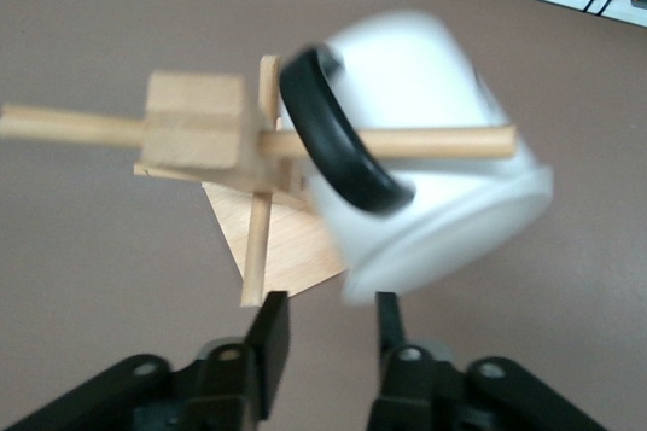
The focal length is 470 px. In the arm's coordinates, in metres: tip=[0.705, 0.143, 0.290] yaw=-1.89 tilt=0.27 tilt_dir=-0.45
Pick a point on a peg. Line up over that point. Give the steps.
Peg: pixel (453, 143)
Where the gripper would land: (340, 276)
Gap right in the image ~ 0.037 m
Gap up in the image ~ 0.059 m
Image right, in the arm's axes = (cos(yaw), sin(yaw)) = (cos(-1.89), sin(-1.89)) = (-0.314, -0.949)
Image up, in the arm's axes = (-sin(yaw), cos(yaw)) = (0.949, -0.314)
Move = gap right * image right + gap up * image up = 0.037 * (-0.314, -0.949) + 0.059 * (0.949, -0.314) = (0.044, -0.054) m
Goal = tip + move = (0.705, 0.143) + (0.044, -0.054) = (0.749, 0.089) m
Length of the move = sqrt(0.044**2 + (-0.054)**2) = 0.070 m
Lined up before moving (within 0.02 m)? 0.070 >= 0.02, so no
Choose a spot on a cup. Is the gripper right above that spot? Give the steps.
Cup: pixel (429, 92)
Where the gripper would land: (340, 276)
Gap right in the image ~ 0.035 m
Gap up in the image ~ 0.082 m
Image right, in the arm's axes = (cos(yaw), sin(yaw)) = (cos(-1.89), sin(-1.89)) = (-0.314, -0.949)
Image up, in the arm's axes = (-sin(yaw), cos(yaw)) = (0.949, -0.314)
Move = gap right * image right + gap up * image up = 0.035 * (-0.314, -0.949) + 0.082 * (0.949, -0.314) = (0.067, -0.059) m
Goal = tip + move = (0.705, 0.143) + (0.067, -0.059) = (0.772, 0.084) m
Length of the move = sqrt(0.067**2 + (-0.059)**2) = 0.089 m
Lined up (within 0.02 m)? 0.089 >= 0.02, so no
